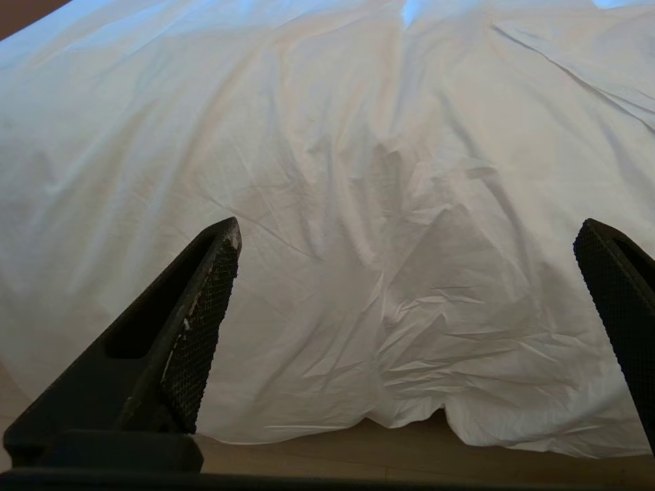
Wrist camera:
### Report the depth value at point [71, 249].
Point [71, 249] has a depth from the camera of 539 millimeters.

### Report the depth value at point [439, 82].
Point [439, 82] has a depth from the camera of 468 millimeters.

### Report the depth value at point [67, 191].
Point [67, 191] has a depth from the camera of 523 millimeters.

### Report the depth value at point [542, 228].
Point [542, 228] has a depth from the camera of 405 millimeters.

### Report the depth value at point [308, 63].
Point [308, 63] has a depth from the camera of 510 millimeters.

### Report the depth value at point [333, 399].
Point [333, 399] has a depth from the camera of 548 millimeters.

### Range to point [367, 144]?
Along the camera's viewing axis, point [367, 144] is 446 millimeters out.

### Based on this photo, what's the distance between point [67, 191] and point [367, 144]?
The vector from point [67, 191] to point [367, 144] has a length of 337 millimeters.

